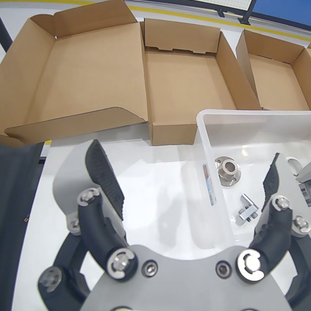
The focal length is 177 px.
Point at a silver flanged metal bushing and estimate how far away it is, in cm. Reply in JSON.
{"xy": [228, 170], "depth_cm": 32.1}
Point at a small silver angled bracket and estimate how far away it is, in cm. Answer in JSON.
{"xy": [248, 209], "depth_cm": 29.2}
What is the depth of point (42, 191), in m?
0.26
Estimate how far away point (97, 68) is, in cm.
34.6
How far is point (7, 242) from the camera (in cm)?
38.9
